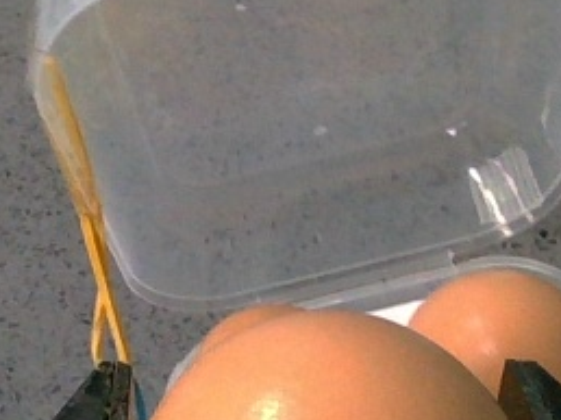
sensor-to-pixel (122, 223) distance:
18 cm
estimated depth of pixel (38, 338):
26 cm
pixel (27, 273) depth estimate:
27 cm
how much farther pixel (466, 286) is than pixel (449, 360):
9 cm
